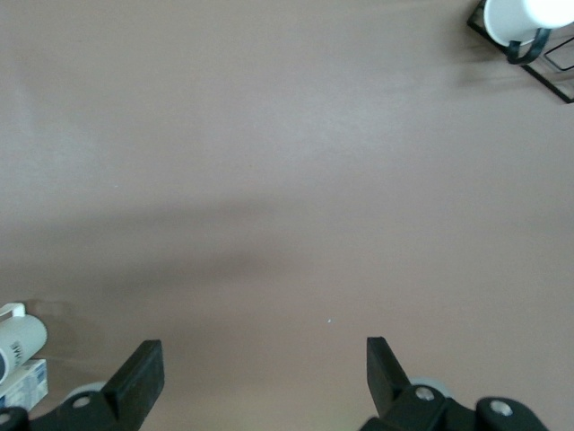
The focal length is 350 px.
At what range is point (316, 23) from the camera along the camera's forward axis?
54.6 centimetres

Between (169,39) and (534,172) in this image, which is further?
(534,172)

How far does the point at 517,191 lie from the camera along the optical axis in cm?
59.8

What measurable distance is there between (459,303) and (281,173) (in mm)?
403

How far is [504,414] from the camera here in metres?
0.092

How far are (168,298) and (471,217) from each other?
1.830 feet

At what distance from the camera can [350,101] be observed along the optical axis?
56.8 centimetres

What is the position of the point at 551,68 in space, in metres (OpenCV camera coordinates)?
(0.427, -0.242, 0.561)

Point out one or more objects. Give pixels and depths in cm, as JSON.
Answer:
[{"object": "cup", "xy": [18, 337], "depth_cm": 55.7}, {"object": "milk", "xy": [22, 382], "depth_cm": 57.3}]

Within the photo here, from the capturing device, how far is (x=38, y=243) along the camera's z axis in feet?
1.980

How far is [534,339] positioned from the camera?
64.9 cm

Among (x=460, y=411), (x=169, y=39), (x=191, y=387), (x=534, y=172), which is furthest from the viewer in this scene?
(x=191, y=387)

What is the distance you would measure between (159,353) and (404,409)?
0.333 feet

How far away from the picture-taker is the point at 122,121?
568mm

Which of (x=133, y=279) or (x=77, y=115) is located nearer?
(x=77, y=115)

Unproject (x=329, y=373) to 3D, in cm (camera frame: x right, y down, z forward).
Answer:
(7.7, 29.8, 65.6)

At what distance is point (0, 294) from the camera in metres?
0.619

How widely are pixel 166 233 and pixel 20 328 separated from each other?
0.939ft
